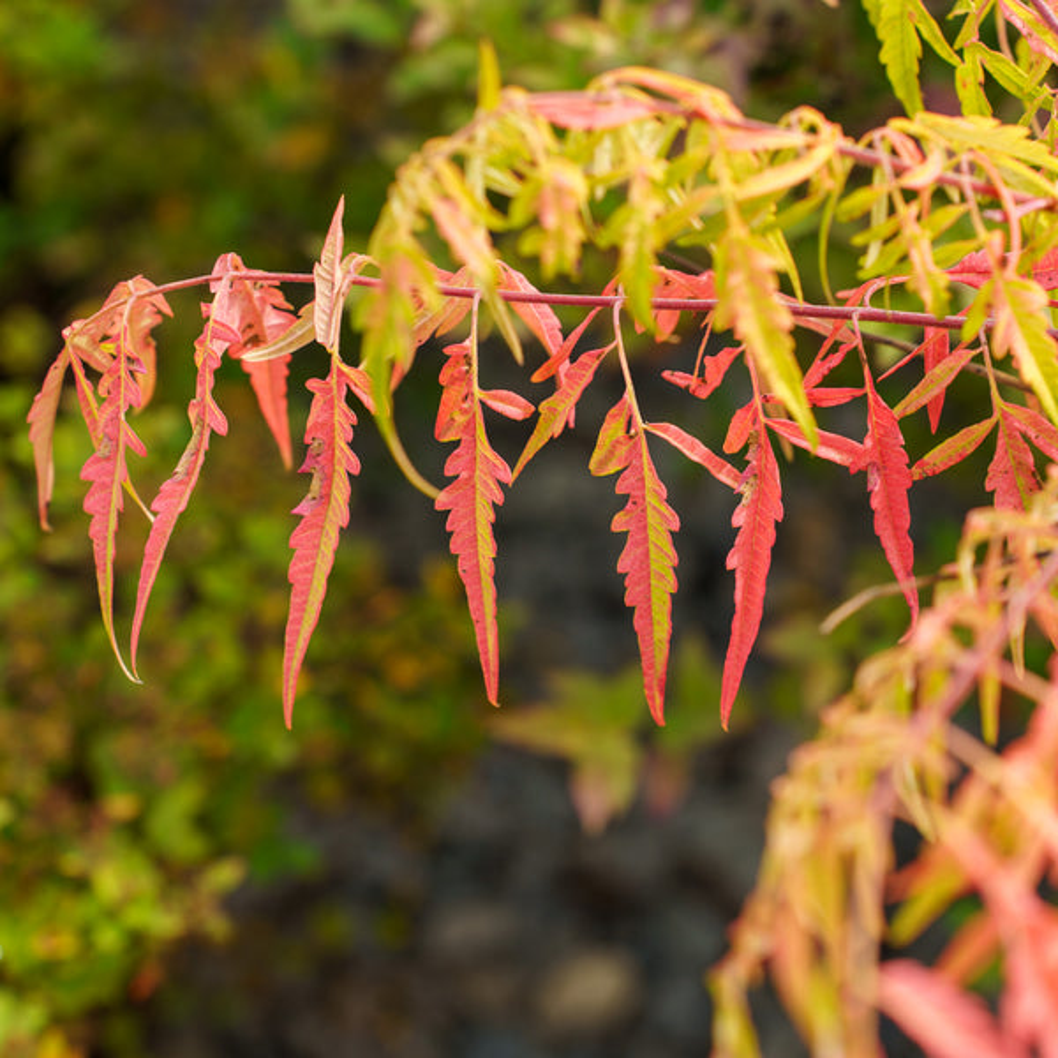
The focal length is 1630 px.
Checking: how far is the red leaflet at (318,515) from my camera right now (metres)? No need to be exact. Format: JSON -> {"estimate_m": 0.32}
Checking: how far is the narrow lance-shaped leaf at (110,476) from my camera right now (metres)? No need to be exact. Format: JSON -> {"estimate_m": 0.33}
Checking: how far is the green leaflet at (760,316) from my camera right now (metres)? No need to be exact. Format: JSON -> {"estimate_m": 0.28}
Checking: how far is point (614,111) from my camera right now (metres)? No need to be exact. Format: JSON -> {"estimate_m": 0.28}
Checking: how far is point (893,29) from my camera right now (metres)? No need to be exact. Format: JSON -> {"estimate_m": 0.35}
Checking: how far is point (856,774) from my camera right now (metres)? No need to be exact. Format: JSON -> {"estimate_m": 0.25}
